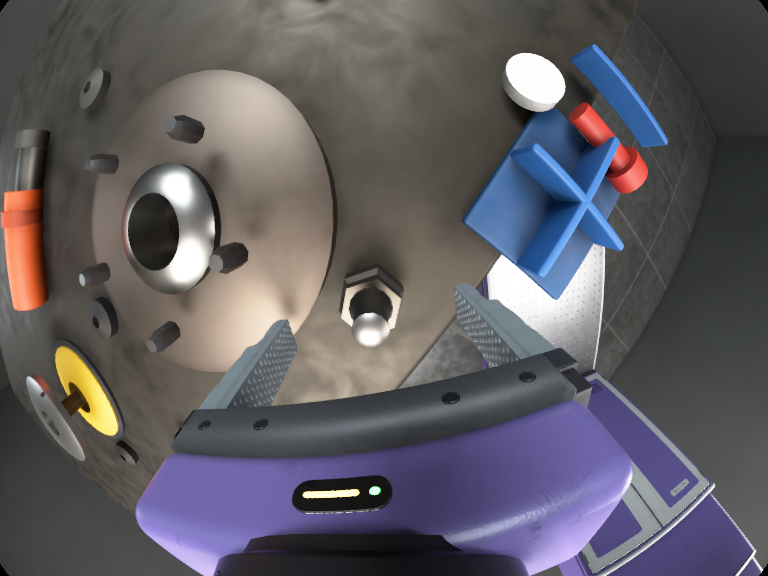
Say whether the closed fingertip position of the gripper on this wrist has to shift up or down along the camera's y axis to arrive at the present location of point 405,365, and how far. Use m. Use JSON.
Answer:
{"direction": "down", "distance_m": 0.049}

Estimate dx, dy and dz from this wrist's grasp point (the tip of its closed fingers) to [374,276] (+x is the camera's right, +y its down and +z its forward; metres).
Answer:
(0.001, -0.029, 0.014)

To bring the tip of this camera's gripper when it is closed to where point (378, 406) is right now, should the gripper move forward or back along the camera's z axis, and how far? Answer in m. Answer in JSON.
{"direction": "back", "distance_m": 0.117}

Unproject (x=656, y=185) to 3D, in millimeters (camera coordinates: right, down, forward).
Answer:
(1432, -539, 937)

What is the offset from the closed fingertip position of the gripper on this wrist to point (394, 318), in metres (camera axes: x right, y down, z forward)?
(0.015, 0.001, 0.015)

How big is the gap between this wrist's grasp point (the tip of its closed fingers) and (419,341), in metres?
0.07

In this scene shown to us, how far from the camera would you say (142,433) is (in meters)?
0.28

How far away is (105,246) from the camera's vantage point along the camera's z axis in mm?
173

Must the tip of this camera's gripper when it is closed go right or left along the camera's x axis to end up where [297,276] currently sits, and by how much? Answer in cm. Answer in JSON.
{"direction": "left", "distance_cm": 5.2}

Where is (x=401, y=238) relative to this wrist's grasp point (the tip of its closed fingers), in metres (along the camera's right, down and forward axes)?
(0.021, -0.059, 0.033)

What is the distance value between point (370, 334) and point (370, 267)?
0.233ft

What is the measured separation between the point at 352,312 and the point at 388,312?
2.4cm

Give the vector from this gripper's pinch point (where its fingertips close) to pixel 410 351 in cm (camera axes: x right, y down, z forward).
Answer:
(3.1, 3.5, 6.2)

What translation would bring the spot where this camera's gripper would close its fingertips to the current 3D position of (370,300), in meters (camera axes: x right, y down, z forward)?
(-0.001, -0.013, -0.004)

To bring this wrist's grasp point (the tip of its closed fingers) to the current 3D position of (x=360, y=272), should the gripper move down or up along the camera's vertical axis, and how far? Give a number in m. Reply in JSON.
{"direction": "up", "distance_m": 0.032}

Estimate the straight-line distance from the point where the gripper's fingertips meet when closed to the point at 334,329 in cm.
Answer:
6.5

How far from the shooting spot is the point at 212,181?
0.17 m

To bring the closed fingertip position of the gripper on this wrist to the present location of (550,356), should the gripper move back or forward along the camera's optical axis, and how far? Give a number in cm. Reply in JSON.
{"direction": "back", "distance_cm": 10.2}

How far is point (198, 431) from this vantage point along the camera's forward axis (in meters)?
0.06
